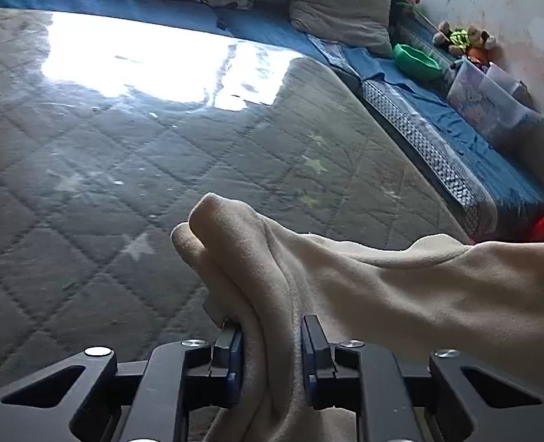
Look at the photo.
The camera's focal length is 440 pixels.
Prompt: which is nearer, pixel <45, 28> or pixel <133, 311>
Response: The closer one is pixel <133, 311>.

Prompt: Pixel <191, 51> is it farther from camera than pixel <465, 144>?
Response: no

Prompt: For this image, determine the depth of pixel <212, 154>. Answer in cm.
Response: 38 centimetres.

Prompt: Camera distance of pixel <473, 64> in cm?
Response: About 182 centimetres from the camera.

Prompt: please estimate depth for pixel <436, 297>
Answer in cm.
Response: The depth is 20 centimetres.

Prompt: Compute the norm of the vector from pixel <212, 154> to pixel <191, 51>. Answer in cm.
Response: Roughly 22 centimetres in a straight line.

